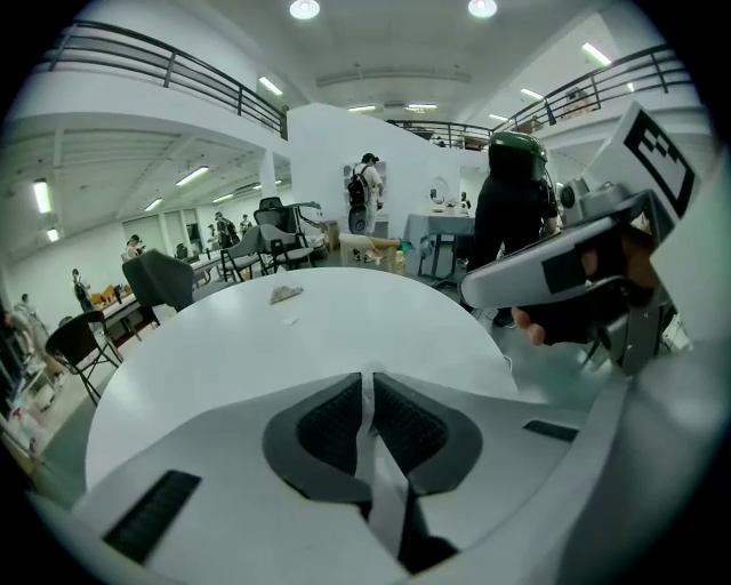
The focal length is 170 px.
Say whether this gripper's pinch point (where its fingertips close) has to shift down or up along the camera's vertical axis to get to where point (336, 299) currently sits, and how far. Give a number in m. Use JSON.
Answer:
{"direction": "up", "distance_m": 0.036}

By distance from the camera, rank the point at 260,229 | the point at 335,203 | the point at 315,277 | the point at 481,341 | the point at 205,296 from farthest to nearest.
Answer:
the point at 335,203 > the point at 260,229 > the point at 205,296 > the point at 315,277 > the point at 481,341

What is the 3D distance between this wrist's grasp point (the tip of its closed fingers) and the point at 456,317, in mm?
152

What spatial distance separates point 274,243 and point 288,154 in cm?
370.6

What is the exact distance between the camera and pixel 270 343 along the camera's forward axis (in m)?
0.183

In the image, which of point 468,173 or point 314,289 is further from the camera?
point 468,173

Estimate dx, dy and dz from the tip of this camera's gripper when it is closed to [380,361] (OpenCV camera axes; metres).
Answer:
(0.007, 0.017, 0.049)

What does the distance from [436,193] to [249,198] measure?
586.2cm

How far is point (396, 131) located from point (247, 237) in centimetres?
399.8

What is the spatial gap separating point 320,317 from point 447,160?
4.937 meters

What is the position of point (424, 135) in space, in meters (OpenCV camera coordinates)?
(1.931, -5.023, 4.417)

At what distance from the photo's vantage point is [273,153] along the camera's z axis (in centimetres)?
308.5

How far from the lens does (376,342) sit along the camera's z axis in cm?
18.3

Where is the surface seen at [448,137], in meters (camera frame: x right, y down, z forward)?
(2.747, -5.006, 4.331)

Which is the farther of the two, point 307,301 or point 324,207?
point 324,207

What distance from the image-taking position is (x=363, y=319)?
8.70 inches

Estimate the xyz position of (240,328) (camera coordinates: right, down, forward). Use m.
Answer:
(-0.173, 0.056, 0.208)

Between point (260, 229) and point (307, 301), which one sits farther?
point (260, 229)

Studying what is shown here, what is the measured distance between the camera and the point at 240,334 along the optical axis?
0.196m

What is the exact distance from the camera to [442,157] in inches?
133.31

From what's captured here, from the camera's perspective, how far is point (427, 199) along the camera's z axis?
3.760 m

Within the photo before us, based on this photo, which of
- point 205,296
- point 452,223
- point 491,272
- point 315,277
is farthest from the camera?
point 452,223

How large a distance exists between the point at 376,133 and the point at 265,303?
4.670 metres

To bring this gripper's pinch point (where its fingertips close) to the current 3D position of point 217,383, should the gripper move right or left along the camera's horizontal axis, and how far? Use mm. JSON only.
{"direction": "left", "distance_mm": 154}

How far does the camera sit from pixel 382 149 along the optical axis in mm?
3338

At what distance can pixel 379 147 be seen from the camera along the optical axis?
10.931ft

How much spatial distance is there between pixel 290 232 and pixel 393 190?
2532 mm
